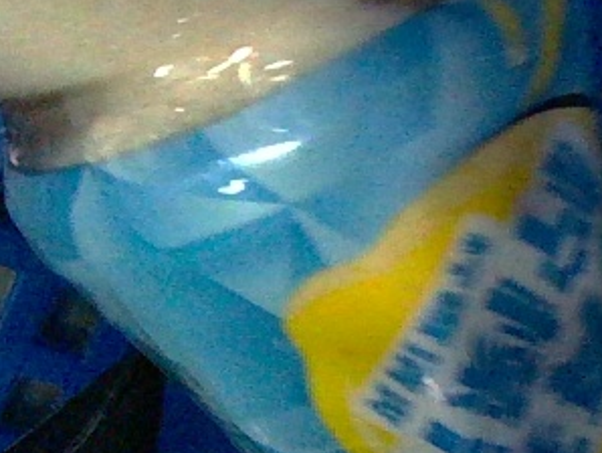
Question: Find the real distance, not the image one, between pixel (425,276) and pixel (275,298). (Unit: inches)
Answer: 0.5 inches

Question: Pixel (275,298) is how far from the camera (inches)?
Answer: 2.8 inches

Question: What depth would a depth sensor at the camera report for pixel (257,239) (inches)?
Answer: 2.7 inches

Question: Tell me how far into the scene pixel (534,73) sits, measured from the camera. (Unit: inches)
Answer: 2.7 inches

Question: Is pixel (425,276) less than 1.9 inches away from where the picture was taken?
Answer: No

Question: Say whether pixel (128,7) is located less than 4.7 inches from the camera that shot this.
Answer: Yes

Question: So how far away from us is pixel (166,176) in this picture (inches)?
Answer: 2.8 inches

